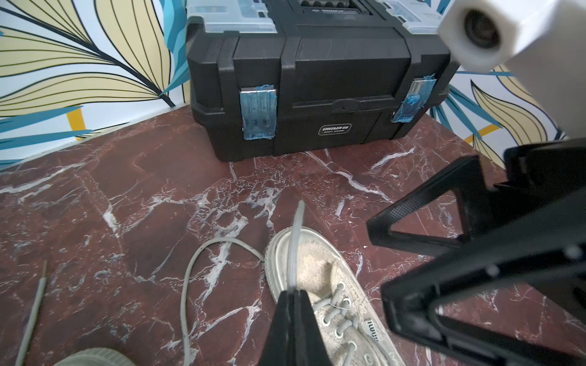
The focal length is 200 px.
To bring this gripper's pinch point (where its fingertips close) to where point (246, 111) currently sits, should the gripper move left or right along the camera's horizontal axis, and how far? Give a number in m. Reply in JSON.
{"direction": "left", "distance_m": 0.059}

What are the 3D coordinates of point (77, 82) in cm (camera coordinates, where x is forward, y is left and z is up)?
(31.9, 33.4, 14.6)

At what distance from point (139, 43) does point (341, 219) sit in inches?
16.90

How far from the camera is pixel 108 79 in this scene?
1.120ft

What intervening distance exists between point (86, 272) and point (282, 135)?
0.303 m

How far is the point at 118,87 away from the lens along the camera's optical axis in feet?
1.168

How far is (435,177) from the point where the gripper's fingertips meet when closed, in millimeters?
112

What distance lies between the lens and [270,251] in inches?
9.82

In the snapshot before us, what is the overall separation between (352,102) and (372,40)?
0.074 metres

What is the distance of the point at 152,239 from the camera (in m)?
0.278

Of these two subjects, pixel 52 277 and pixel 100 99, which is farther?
pixel 100 99

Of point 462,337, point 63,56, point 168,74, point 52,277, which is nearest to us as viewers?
point 462,337

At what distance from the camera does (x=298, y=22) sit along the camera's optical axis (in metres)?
0.260

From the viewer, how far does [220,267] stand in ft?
0.888

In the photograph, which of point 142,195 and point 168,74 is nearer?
point 142,195

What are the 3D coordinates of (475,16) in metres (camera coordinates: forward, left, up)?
(0.087, -0.078, 0.066)

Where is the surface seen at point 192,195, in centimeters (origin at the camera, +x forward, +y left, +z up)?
(31.8, 15.5, -1.9)

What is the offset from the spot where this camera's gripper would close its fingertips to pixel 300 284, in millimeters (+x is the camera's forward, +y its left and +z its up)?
(145, -10, -62)

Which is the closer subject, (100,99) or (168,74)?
(100,99)

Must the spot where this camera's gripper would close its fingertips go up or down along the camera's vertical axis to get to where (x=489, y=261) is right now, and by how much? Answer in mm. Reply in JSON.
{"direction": "up", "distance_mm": 30}

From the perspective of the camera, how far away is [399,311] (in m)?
0.067

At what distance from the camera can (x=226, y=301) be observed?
25.2 cm

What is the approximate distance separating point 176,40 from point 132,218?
0.300 metres

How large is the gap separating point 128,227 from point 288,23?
33.0 centimetres

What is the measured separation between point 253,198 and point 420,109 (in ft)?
1.050

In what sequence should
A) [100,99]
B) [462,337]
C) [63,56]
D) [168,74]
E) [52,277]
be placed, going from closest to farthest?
[462,337] < [52,277] < [63,56] < [100,99] < [168,74]

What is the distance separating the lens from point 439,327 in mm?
63
